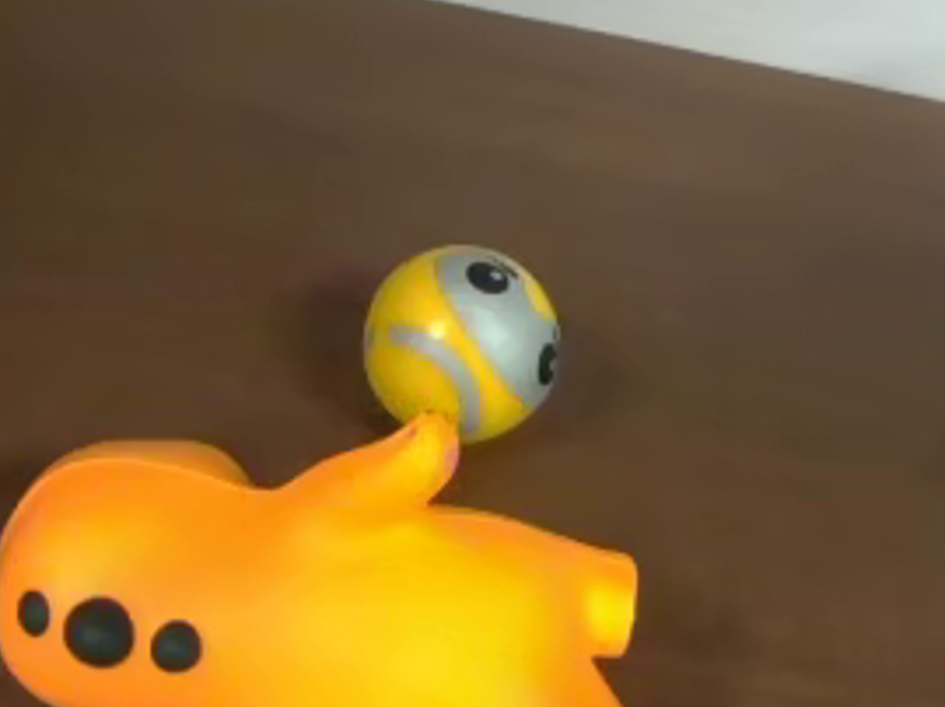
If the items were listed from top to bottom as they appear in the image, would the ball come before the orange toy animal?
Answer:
yes
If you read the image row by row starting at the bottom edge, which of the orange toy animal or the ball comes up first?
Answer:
the orange toy animal
